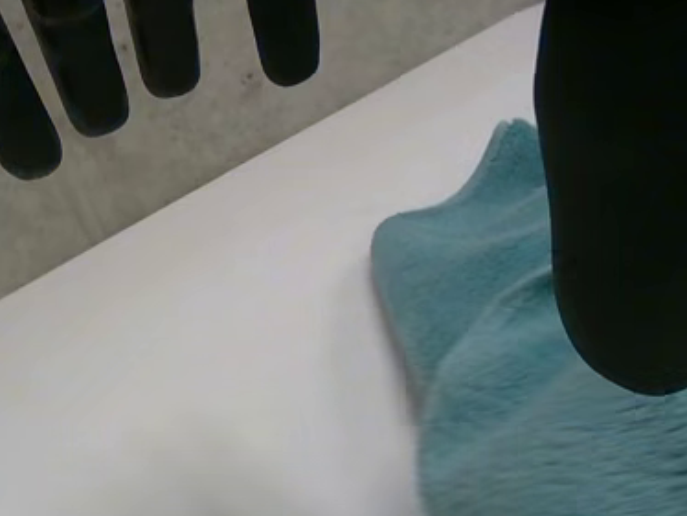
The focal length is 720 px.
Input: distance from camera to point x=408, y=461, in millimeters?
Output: I'd estimate 299 mm.
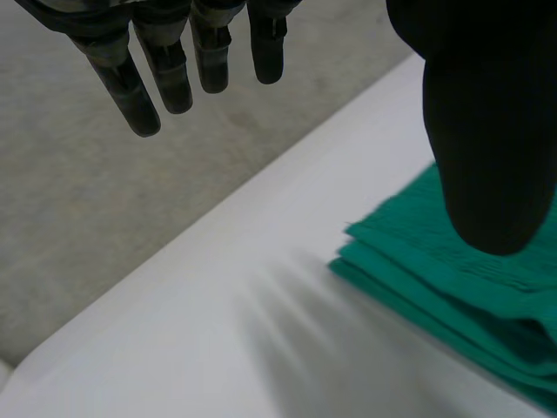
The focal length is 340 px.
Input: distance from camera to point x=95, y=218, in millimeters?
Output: I'd estimate 605 mm.
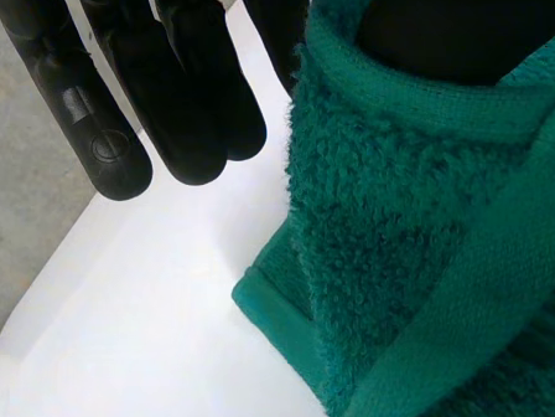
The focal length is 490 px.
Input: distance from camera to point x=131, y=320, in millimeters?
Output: I'd estimate 283 mm.
